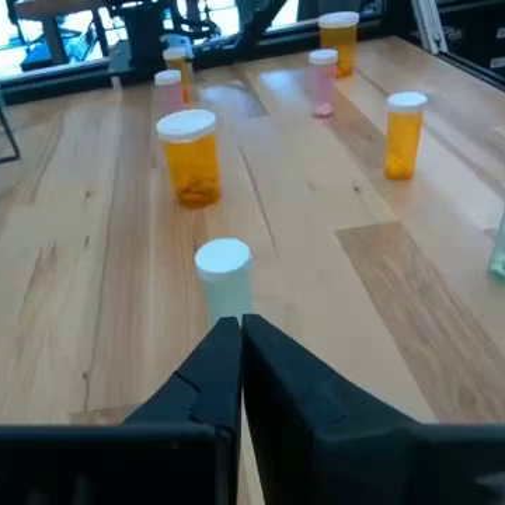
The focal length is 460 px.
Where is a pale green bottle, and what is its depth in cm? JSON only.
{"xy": [223, 275], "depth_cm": 21.0}
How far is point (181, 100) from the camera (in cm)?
48.3
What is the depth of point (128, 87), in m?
0.668
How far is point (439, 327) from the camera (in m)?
0.242
